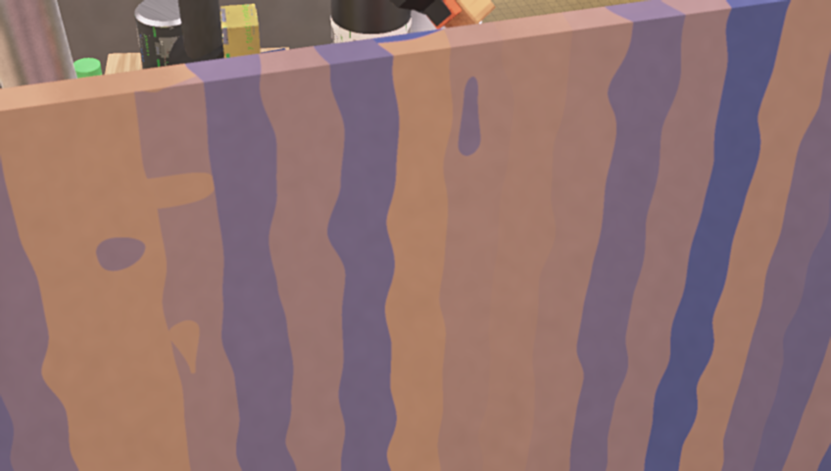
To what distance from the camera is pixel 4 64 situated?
84.5 cm

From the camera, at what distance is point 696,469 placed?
937 millimetres

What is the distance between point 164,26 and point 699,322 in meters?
0.806

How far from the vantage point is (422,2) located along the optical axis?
36.34 inches

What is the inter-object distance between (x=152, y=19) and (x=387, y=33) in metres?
0.295

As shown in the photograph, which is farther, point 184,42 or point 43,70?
point 184,42

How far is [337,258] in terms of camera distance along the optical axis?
0.697 metres

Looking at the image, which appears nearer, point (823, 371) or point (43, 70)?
point (43, 70)

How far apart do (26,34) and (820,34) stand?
51.5 centimetres

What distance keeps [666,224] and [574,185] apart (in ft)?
0.262

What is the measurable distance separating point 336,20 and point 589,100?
26.42 inches

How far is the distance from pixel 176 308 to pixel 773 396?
18.39 inches

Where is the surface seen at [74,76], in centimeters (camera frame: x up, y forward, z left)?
(11.5, 88.1, 24.7)

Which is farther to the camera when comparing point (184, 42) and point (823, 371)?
point (184, 42)

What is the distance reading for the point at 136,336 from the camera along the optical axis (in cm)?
68.8

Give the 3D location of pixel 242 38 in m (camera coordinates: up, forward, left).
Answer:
(0.196, 1.212, 0.172)

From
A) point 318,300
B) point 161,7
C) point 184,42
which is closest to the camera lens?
point 318,300

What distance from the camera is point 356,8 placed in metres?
1.281

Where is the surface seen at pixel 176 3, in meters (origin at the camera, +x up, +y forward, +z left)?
(0.274, 1.435, 0.282)

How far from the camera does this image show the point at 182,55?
1.321 meters

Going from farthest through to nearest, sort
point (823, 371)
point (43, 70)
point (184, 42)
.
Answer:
1. point (184, 42)
2. point (823, 371)
3. point (43, 70)

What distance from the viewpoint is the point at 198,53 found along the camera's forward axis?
130.8 cm

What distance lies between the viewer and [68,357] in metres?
0.682
